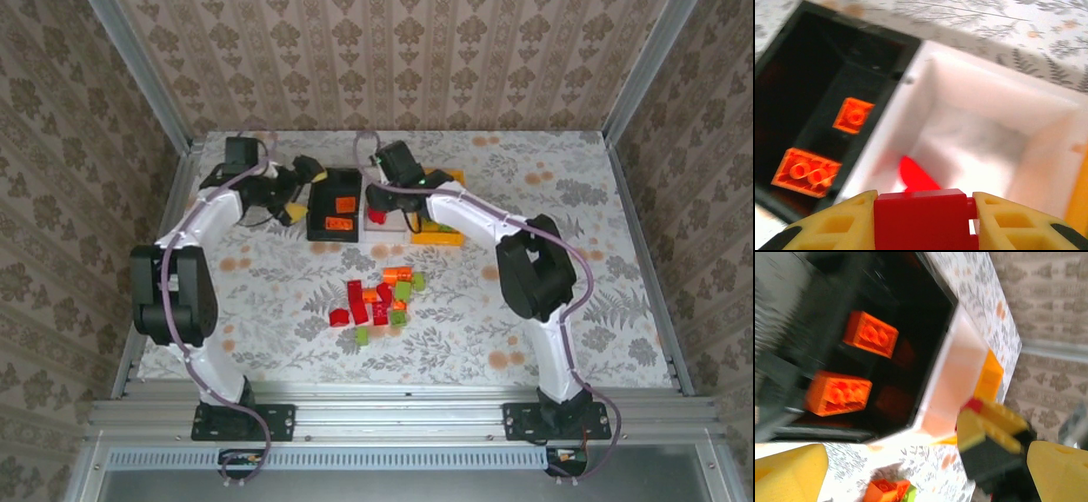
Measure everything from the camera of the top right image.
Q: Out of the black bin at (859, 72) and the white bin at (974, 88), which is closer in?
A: The white bin
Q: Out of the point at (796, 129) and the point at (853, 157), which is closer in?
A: The point at (853, 157)
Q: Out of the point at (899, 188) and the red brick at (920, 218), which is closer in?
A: The red brick at (920, 218)
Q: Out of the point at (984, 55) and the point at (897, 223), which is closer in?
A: The point at (897, 223)
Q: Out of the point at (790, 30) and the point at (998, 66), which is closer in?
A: The point at (998, 66)
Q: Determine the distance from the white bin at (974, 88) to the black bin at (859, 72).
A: 142 mm
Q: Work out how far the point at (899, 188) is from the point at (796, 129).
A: 130 mm
